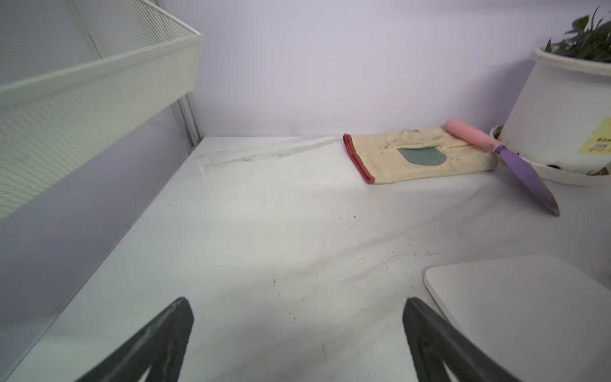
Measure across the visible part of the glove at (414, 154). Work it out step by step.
Actual size ≈ 22.1 cm
Edges: (352, 159), (479, 149)
Size in pixels = √((479 − 352)² + (159 − 149)²) = 127 px
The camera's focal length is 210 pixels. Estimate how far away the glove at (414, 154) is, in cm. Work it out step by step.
Depth = focal length × actual size ÷ size in pixels = 210 × 22.1 ÷ 127 = 36.5 cm
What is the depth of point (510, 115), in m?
0.367
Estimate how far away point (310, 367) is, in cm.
16.8
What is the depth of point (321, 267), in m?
0.230
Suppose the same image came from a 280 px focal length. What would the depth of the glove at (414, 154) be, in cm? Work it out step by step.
Depth = focal length × actual size ÷ size in pixels = 280 × 22.1 ÷ 127 = 48.7 cm
